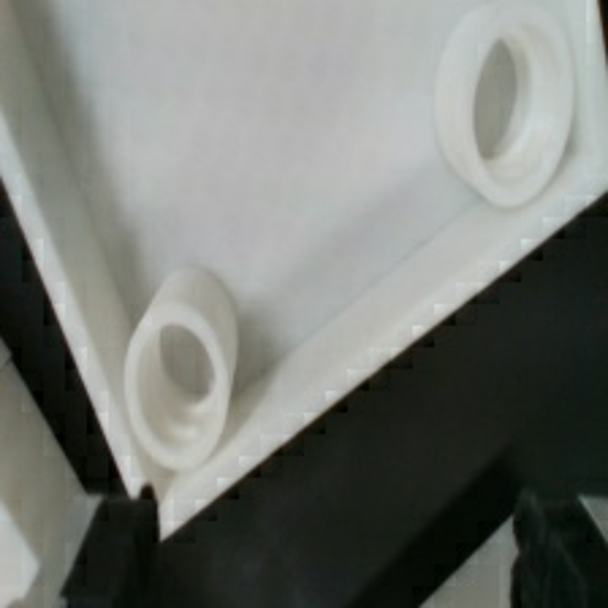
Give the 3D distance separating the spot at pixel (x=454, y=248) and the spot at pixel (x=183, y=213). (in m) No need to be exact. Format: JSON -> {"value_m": 0.09}
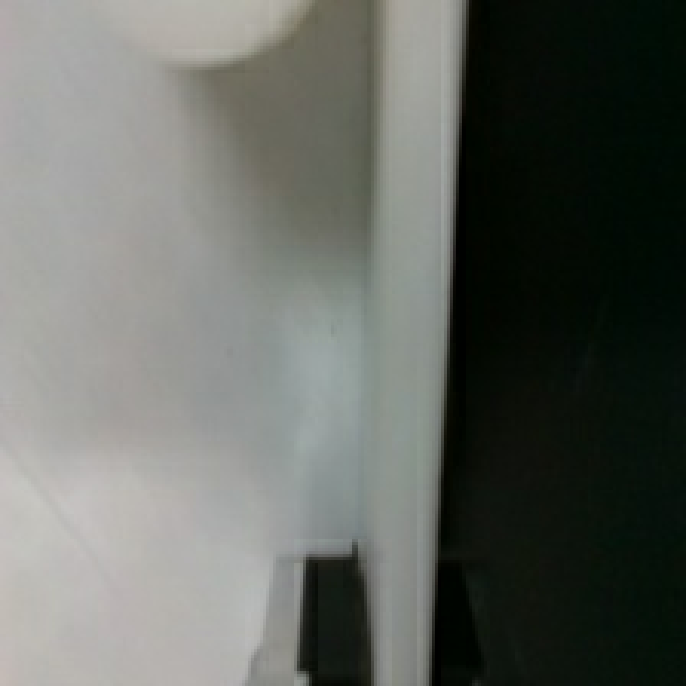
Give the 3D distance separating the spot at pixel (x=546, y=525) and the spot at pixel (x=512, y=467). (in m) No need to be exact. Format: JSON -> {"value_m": 0.01}
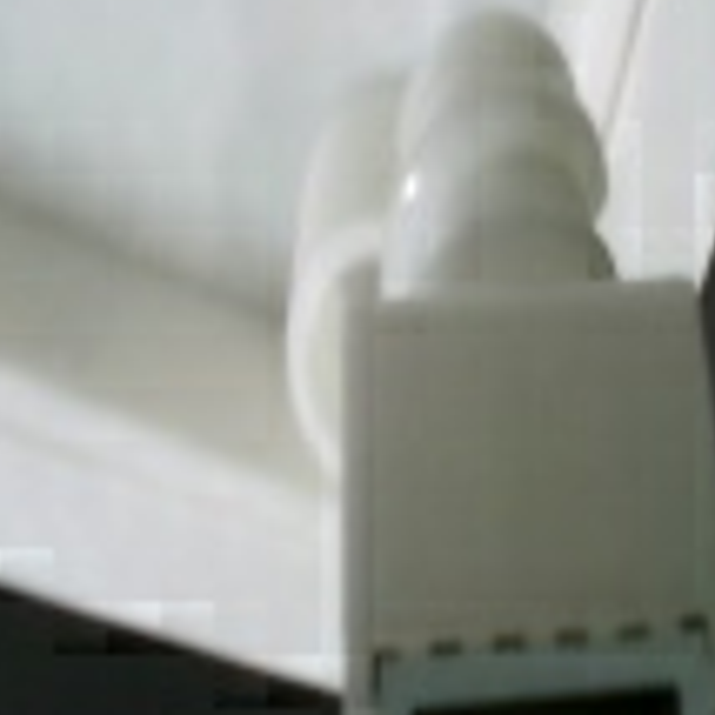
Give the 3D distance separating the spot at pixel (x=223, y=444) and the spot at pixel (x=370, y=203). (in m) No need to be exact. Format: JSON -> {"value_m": 0.04}
